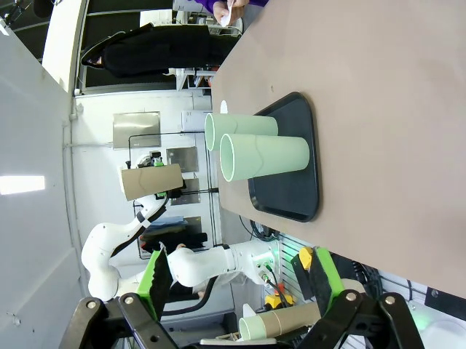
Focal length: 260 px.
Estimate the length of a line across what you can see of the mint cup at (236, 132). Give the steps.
True span ≈ 17.1 cm
Edges: (204, 132), (277, 132)
Apparent span = 277 - 204 = 73 px
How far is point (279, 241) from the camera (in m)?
0.955
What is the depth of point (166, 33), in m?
1.996
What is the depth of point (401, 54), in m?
0.263
